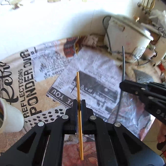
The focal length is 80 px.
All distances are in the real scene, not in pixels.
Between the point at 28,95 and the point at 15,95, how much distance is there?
2.41 inches

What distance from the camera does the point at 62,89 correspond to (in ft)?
0.810

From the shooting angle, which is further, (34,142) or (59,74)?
(59,74)

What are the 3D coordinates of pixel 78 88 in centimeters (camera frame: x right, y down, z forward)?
(-0.8, 1.0, 13.8)

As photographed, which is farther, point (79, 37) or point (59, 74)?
point (79, 37)

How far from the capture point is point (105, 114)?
0.229m

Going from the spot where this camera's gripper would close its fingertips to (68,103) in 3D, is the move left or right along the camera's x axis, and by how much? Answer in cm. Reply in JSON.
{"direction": "left", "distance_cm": 3.9}

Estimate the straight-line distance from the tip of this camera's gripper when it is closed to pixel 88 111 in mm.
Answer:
40

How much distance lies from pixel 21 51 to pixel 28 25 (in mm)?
115

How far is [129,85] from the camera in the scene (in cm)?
12.4

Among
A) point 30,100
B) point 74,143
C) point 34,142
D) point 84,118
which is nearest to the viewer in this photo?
point 34,142

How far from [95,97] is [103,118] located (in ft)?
0.242

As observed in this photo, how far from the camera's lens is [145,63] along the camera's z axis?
40.5 centimetres

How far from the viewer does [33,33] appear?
0.229 metres

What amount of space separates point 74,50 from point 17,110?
349 millimetres

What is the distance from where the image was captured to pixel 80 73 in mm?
292

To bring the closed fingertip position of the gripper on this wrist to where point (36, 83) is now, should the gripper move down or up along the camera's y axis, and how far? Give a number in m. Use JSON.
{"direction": "up", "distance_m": 0.031}

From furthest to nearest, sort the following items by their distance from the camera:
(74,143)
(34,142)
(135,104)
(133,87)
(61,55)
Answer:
(61,55)
(135,104)
(74,143)
(133,87)
(34,142)

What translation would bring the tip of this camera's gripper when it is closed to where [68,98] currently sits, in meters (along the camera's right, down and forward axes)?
(-0.039, 0.015, 0.108)

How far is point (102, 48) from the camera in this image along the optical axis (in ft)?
1.356

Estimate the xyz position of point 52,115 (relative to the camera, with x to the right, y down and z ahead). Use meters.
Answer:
(-0.086, 0.096, 0.202)

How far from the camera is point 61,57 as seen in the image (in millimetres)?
326

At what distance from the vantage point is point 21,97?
20.6 centimetres

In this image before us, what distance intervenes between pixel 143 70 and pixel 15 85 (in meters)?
0.641

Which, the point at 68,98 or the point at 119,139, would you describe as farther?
the point at 68,98

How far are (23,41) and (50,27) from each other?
133mm

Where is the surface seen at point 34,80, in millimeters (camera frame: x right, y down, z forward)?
(-179, -9, 248)
